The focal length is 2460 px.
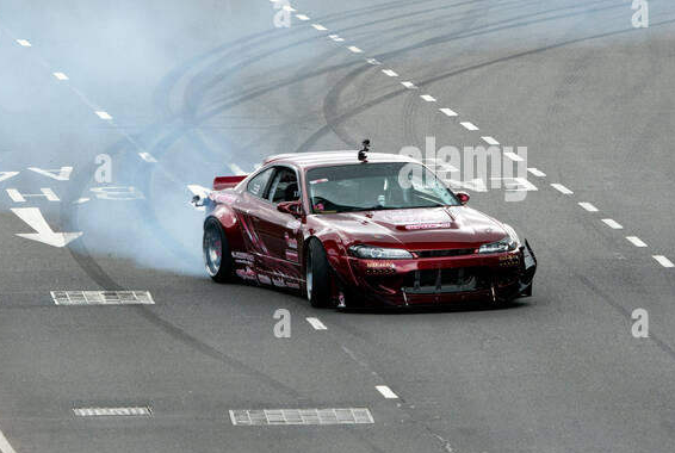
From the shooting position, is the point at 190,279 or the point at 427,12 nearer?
the point at 190,279

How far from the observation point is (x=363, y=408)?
18859 millimetres

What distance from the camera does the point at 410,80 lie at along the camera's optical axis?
3346 cm

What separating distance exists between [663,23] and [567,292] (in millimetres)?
14713

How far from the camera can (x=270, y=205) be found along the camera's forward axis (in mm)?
23297

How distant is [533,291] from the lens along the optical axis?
75.5 feet

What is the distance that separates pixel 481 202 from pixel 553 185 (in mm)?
1331

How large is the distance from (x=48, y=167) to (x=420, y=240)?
8.43 m

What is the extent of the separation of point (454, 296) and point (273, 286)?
6.95 feet

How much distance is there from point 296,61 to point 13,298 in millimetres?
12444

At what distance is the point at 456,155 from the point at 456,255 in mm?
7024

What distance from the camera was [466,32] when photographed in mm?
36573

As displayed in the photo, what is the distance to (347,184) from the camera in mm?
23181

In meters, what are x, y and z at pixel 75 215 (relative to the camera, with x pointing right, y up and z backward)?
(-2.83, 0.12, -26.79)

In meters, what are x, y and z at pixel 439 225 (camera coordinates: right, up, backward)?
(0.92, 0.01, -22.26)

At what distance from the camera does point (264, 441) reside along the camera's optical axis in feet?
59.0

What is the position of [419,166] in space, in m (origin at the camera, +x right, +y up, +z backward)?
(0.78, 0.58, -23.49)

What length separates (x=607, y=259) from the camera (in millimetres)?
24379

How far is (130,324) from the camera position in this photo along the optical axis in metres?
22.0
